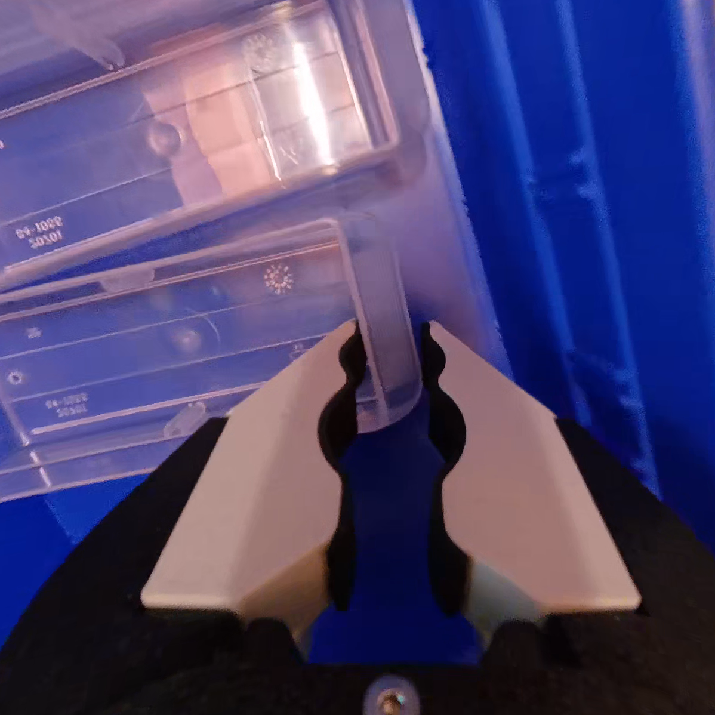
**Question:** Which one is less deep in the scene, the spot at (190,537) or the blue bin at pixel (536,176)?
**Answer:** The spot at (190,537)

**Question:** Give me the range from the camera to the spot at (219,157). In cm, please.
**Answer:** Approximately 15.8 centimeters

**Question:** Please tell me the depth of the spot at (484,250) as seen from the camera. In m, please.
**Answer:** Approximately 0.161 meters

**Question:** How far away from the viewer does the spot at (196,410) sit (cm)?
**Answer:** Approximately 17.1 centimeters

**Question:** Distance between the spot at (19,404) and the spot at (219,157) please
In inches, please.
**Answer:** Approximately 4.3 inches

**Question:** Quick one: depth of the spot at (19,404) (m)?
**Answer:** Approximately 0.175 meters

